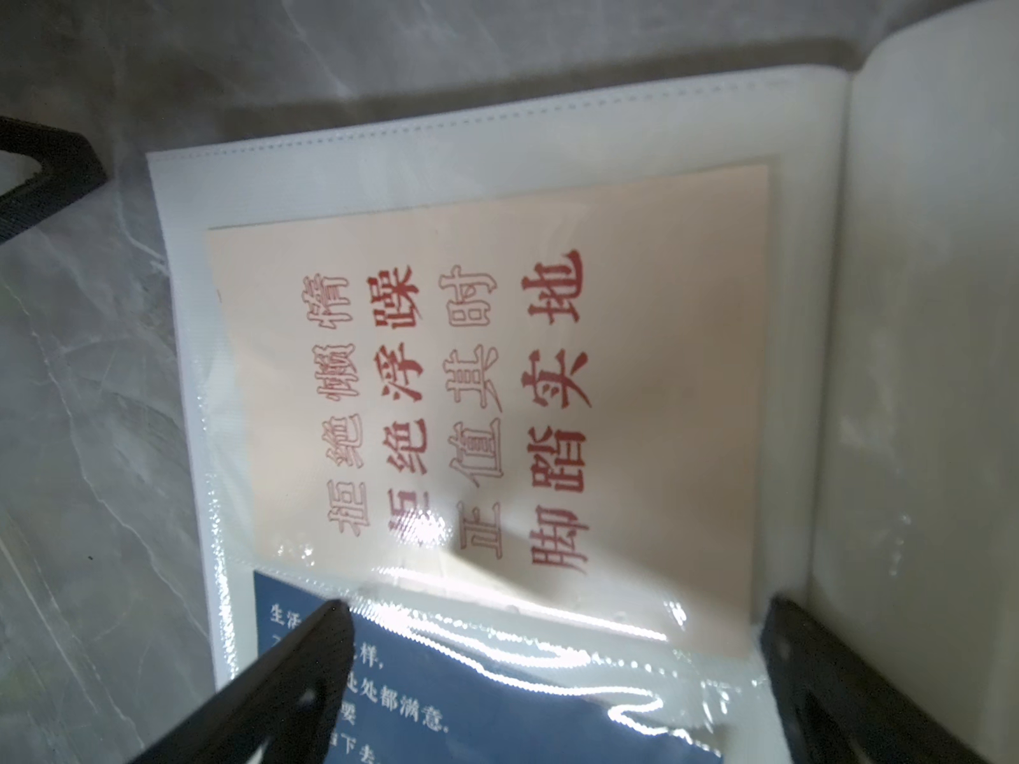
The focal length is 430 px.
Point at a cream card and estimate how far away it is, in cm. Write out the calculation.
Location: (498, 364)
Edge pixels: (486, 201), (537, 613)
Span in pixels = √((537 − 486)² + (613 − 201)²) = 415 px
Real span ≈ 8.7 cm
Distance = focal length × real span ÷ span in pixels = 430 × 8.7 ÷ 415 = 9.0 cm
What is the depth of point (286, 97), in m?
0.10
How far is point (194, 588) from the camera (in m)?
0.15
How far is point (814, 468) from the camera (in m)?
0.08
